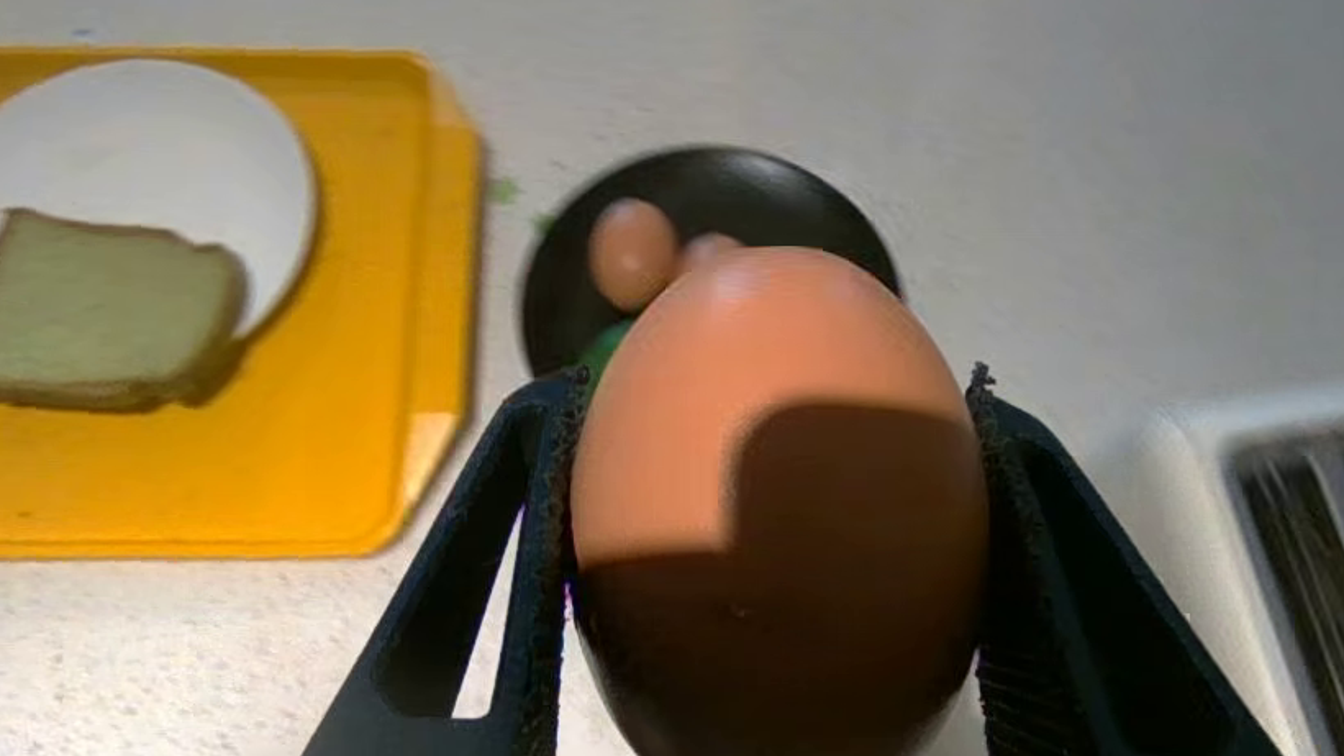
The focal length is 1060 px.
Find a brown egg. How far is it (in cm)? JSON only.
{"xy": [777, 479], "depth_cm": 8.9}
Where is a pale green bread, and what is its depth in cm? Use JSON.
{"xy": [94, 323], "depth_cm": 51.7}
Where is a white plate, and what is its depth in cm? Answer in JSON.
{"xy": [136, 143], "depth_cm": 57.2}
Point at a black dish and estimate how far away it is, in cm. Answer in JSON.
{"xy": [735, 192], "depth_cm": 57.7}
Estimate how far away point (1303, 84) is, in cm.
63.1
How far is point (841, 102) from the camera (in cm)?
61.5
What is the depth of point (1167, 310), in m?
0.58
